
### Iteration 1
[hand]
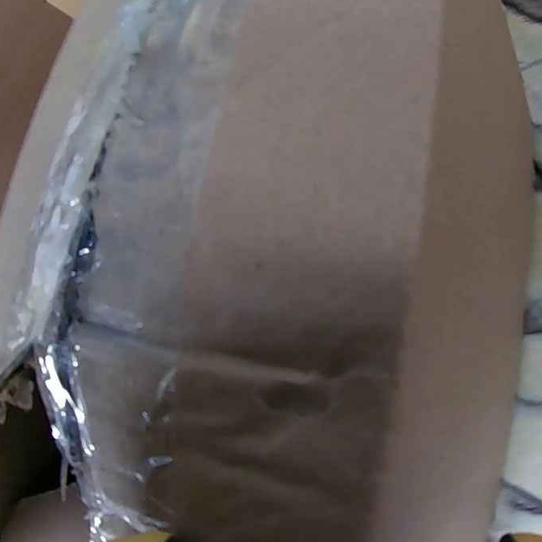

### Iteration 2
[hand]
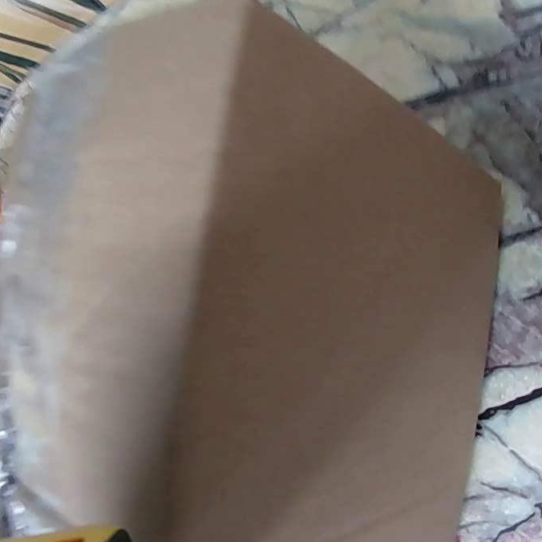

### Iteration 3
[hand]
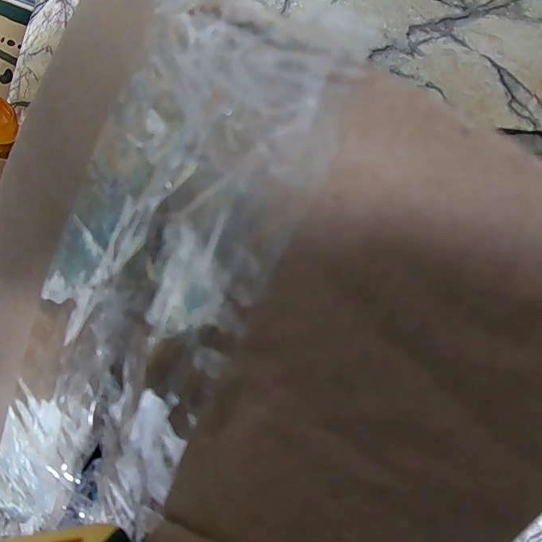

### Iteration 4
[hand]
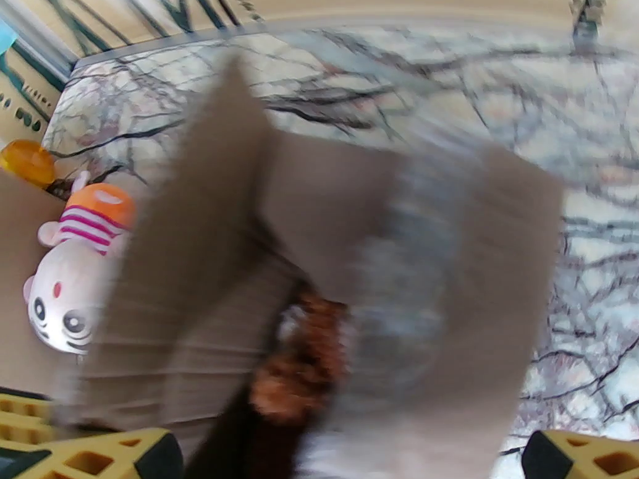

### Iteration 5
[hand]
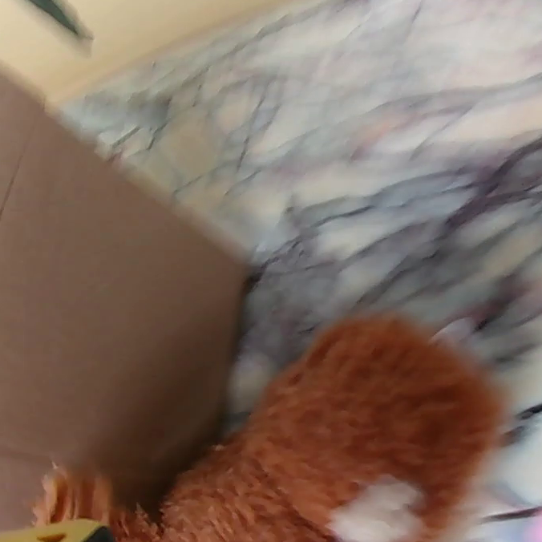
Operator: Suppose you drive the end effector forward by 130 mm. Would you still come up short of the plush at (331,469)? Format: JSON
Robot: {"estimate": false}
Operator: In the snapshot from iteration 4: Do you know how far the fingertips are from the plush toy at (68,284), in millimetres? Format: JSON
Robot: {"estimate_mm": 316}
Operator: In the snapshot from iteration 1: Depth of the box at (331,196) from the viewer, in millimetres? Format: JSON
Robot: {"estimate_mm": 87}
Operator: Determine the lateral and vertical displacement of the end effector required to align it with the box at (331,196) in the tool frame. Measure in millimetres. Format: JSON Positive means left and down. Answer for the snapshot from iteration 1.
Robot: {"left_mm": 4, "down_mm": -53}
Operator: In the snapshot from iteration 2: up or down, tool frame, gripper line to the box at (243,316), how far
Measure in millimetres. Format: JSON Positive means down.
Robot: {"down_mm": -22}
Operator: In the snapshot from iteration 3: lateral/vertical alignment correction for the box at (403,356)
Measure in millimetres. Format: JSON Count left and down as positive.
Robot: {"left_mm": -5, "down_mm": -42}
